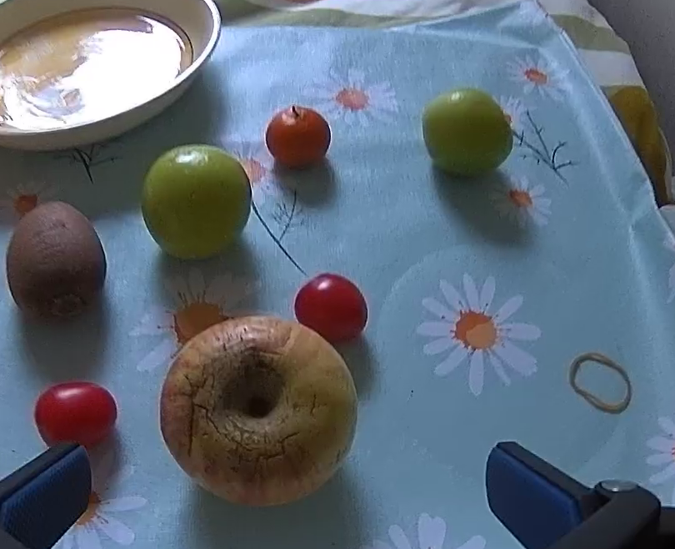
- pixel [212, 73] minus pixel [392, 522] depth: 6 inches.
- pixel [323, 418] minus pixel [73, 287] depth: -2 inches.
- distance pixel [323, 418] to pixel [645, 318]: 8 inches.
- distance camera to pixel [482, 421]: 11 inches.
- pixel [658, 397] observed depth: 11 inches.
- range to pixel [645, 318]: 12 inches.
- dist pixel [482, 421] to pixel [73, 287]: 8 inches.
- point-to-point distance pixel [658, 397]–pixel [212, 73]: 13 inches.
